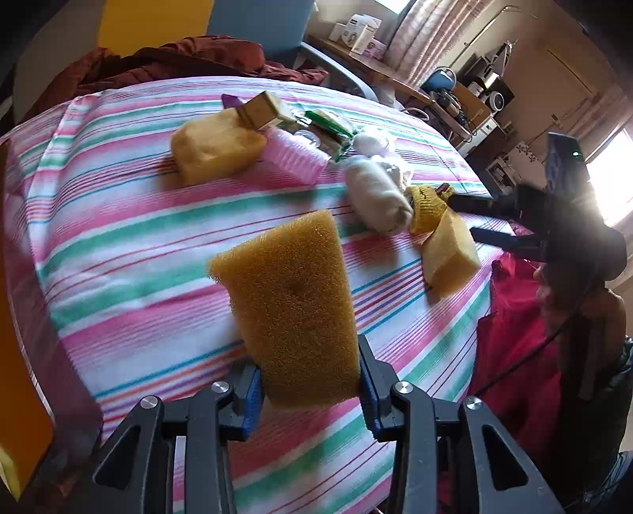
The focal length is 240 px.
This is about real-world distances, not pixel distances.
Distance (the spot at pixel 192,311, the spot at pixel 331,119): 24.1 centimetres
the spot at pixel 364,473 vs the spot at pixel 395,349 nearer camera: The spot at pixel 364,473
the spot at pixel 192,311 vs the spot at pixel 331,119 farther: The spot at pixel 331,119
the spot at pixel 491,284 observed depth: 28.1 centimetres
